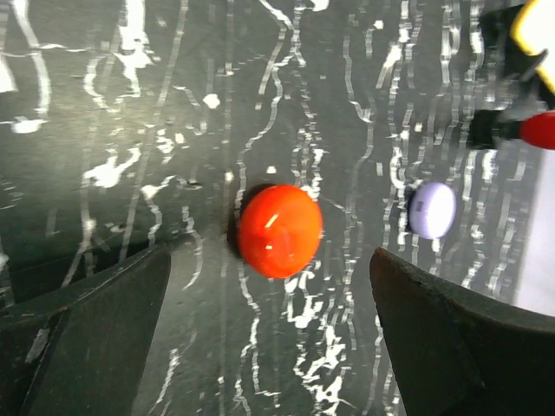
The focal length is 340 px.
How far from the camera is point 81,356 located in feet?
0.27

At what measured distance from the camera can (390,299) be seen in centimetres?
12.1

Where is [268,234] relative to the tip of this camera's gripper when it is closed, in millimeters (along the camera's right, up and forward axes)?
(0, 7, 13)

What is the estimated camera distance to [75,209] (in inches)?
4.96

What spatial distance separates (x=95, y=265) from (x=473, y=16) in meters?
0.36

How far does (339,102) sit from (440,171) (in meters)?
0.16

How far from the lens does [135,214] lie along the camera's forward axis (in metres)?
0.14

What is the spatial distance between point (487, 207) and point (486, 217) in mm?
13

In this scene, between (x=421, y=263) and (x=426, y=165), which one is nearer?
(x=426, y=165)

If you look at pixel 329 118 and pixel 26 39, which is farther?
pixel 329 118

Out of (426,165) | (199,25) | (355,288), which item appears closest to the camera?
(199,25)

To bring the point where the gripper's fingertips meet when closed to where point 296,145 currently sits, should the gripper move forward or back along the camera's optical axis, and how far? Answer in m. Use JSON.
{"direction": "forward", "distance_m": 0.042}

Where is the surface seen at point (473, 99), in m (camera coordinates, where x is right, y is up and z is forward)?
(0.197, 0.109, 0.329)

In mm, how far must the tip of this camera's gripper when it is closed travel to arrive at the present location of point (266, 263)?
19

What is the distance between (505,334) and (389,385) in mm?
310

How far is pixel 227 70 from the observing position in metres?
0.16

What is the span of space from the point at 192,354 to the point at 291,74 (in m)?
0.15

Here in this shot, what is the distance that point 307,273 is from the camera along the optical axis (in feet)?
0.71

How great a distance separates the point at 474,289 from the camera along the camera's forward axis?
43.5cm

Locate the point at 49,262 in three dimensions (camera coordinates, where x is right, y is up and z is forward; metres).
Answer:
(-0.081, -0.019, 0.124)

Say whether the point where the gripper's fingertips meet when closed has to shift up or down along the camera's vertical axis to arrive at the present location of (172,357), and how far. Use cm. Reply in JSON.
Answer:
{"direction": "down", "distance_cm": 5.3}

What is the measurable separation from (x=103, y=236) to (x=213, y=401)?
0.11 metres

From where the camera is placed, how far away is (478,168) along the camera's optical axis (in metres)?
0.37

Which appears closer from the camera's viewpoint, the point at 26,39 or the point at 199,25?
the point at 26,39

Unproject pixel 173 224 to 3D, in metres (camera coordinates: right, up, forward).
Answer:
(-0.044, -0.006, 0.153)

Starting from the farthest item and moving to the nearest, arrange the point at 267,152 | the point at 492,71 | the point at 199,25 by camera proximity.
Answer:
the point at 492,71
the point at 267,152
the point at 199,25

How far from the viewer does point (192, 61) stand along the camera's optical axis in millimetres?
145
